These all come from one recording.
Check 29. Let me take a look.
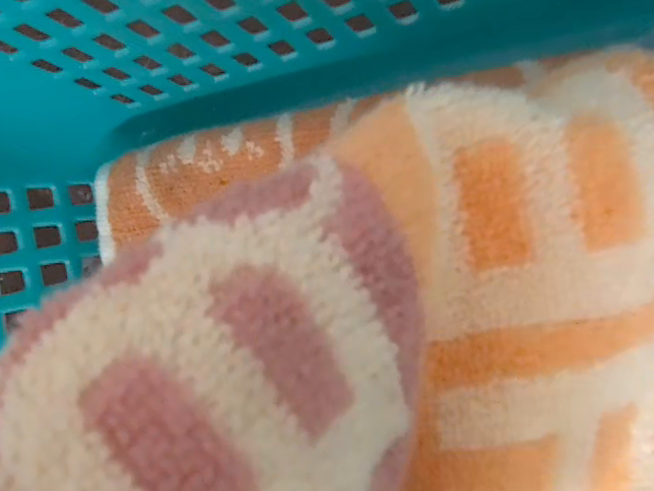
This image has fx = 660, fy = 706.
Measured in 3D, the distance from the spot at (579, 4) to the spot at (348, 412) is twelve centimetres.
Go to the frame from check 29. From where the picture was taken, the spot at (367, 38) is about sixteen centimetres away.
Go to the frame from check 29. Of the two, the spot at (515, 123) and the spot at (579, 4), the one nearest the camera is the spot at (515, 123).
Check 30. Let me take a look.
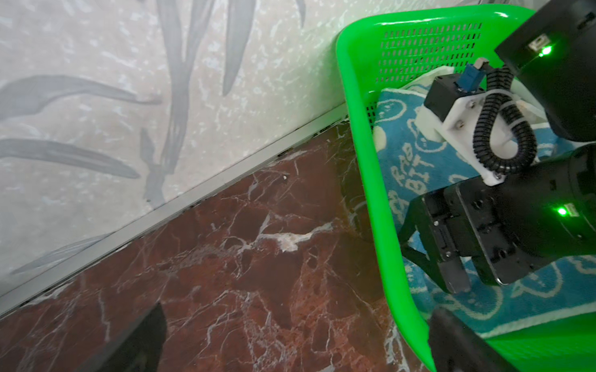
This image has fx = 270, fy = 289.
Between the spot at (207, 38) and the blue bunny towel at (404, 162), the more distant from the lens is the blue bunny towel at (404, 162).
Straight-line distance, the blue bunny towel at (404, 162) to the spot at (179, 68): twenty-seven centimetres.
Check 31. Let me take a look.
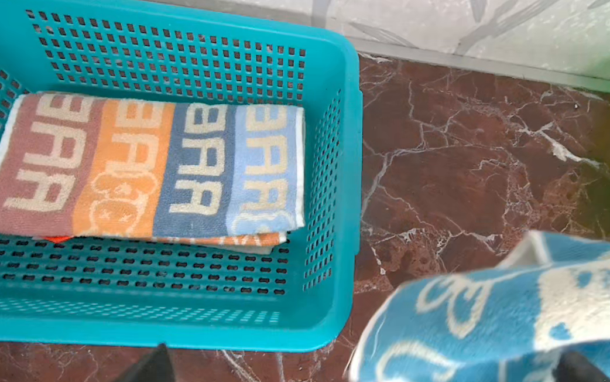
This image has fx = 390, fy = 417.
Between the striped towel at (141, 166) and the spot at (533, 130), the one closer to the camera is the striped towel at (141, 166).
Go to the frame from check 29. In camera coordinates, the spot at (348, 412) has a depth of seven centimetres.
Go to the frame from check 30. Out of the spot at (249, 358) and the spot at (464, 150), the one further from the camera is the spot at (249, 358).
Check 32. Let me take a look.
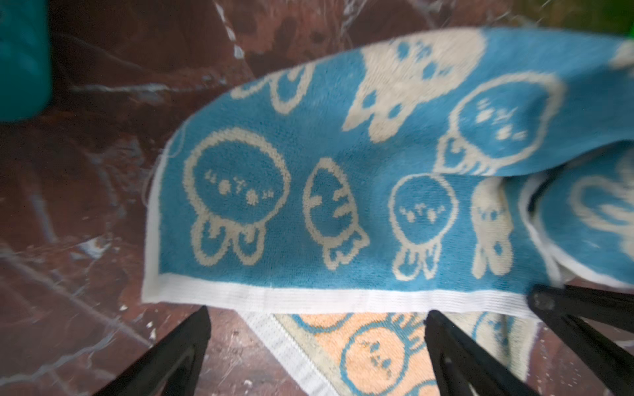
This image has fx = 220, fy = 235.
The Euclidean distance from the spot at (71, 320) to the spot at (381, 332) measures seventeen centimetres.
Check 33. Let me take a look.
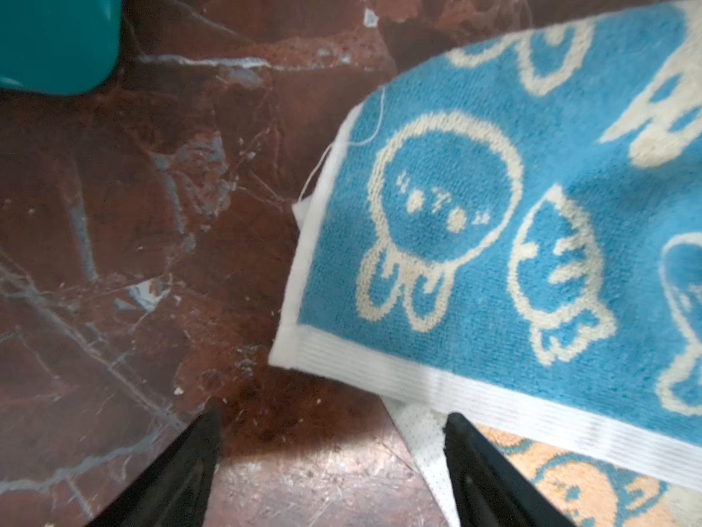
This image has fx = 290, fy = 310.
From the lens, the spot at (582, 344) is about eleven centimetres away.
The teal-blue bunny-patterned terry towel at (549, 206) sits ten centimetres from the camera.
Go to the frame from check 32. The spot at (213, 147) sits eleven centimetres from the camera.
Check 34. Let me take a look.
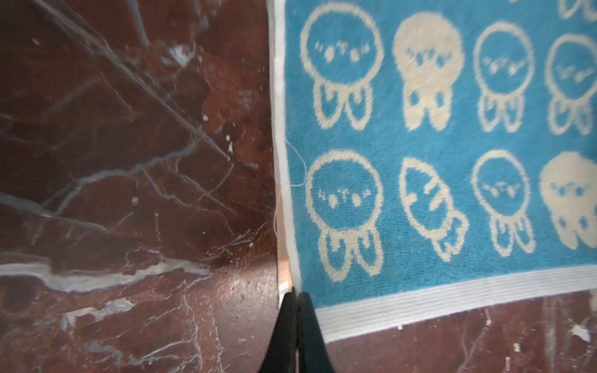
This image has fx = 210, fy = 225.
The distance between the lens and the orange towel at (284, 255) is twelve centimetres.
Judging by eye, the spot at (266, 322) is fourteen centimetres from the camera.
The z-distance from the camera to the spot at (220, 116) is twelve centimetres.
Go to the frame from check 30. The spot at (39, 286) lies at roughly thirty-one centimetres from the camera.
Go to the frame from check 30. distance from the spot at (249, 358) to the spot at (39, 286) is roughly twenty-six centimetres
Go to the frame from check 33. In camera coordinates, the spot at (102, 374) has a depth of nine centimetres.
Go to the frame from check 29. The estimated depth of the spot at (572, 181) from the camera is ten centimetres.
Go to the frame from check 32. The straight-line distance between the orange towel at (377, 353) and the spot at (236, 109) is sixteen centimetres.
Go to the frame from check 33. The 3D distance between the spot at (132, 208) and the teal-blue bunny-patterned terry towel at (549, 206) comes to fourteen centimetres.
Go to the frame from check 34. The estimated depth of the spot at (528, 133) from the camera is fifteen centimetres.
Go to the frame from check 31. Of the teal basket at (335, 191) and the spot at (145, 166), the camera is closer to the teal basket at (335, 191).
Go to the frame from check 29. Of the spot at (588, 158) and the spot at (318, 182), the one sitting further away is the spot at (588, 158).
